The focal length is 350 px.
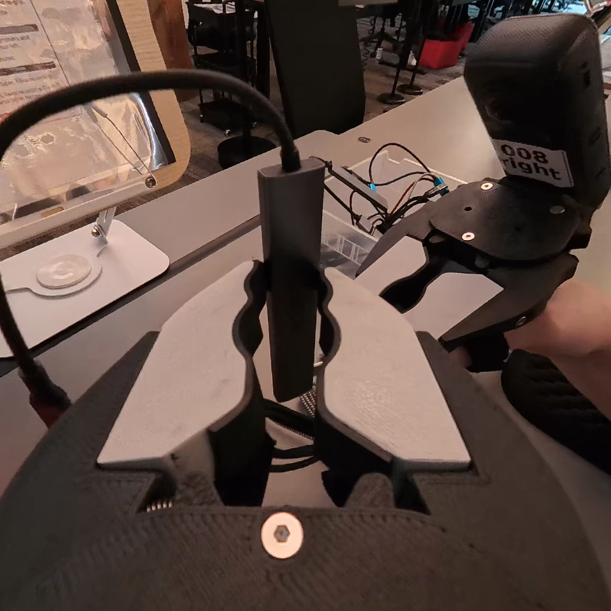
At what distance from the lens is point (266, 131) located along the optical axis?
8.323 ft

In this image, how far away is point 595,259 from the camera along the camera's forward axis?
582 mm

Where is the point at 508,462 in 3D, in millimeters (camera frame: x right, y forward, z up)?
(36, 66, -28)

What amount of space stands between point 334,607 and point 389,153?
922 mm

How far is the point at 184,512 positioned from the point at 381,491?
32 mm

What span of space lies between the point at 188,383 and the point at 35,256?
0.516 metres

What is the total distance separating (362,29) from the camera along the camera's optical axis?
4.839 m

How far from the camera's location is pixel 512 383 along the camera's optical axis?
1.274ft

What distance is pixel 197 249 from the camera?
1.663ft

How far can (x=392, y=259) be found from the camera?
20.3 cm

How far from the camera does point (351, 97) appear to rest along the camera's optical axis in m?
1.126

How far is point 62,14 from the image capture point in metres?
0.282

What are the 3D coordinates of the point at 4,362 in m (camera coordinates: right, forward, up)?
(-0.320, 0.358, -0.058)

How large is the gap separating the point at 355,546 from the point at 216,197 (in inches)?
24.43

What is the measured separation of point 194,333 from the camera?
93mm

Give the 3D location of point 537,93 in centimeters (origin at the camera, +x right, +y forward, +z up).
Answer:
(9.0, 13.5, 8.3)

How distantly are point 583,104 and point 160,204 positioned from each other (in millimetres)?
569

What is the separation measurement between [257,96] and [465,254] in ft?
0.479
